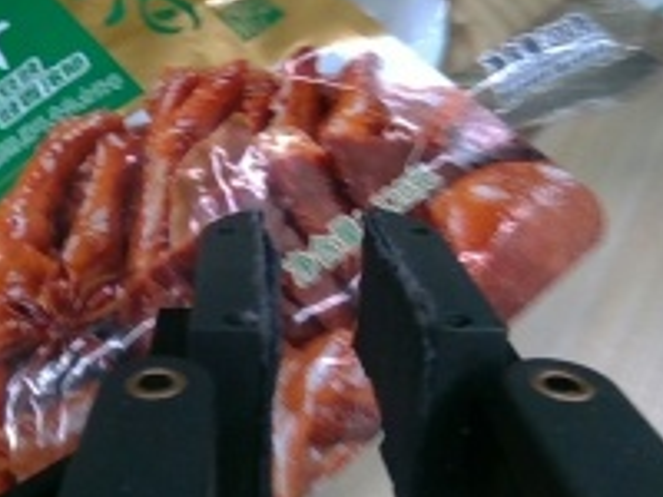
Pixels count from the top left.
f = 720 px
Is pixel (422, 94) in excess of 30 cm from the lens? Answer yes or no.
no

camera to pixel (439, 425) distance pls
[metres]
Roughly 0.078 m from the viewpoint.

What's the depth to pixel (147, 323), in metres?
The camera is 0.148 m from pixel (147, 323).

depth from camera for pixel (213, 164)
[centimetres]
Roughly 16.3 cm.

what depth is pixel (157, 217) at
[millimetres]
159 mm.

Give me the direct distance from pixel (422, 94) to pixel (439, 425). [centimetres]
Roughly 11.4 cm.

